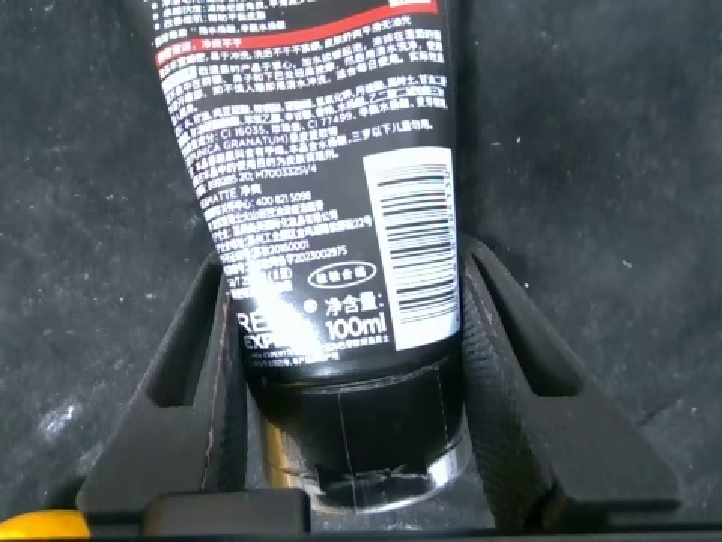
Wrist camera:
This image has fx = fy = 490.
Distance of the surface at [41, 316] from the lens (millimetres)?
~120 mm
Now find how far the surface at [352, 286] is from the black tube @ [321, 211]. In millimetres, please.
~15 mm
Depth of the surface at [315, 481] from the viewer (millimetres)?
~95 mm
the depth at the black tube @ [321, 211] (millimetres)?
~89 mm
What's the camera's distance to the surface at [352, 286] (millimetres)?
~90 mm
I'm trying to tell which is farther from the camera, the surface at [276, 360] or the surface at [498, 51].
The surface at [498, 51]
